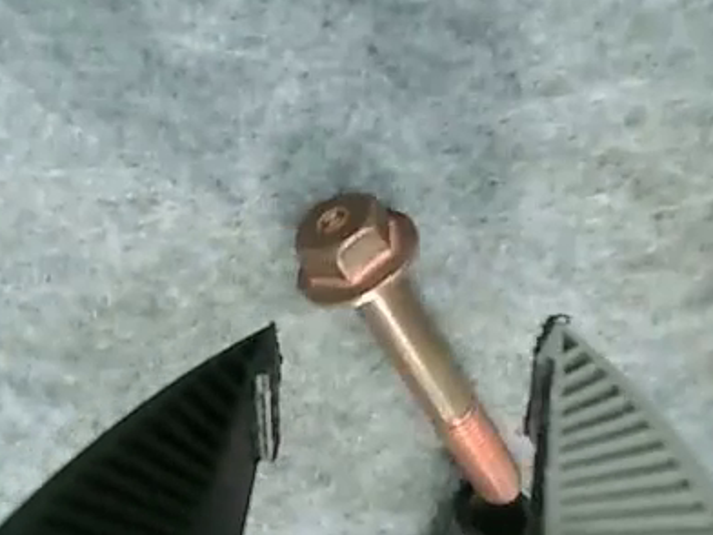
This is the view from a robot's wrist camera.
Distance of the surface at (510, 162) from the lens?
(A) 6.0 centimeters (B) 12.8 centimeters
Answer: B
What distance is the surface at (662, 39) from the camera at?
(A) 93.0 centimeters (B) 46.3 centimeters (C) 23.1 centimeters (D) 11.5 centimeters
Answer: D
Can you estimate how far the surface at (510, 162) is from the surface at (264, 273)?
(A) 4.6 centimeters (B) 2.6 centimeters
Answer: A
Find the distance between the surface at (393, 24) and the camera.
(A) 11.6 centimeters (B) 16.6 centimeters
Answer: A
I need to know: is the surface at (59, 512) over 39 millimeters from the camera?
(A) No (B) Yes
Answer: B
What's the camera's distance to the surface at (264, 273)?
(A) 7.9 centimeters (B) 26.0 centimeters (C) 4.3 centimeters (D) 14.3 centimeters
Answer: D
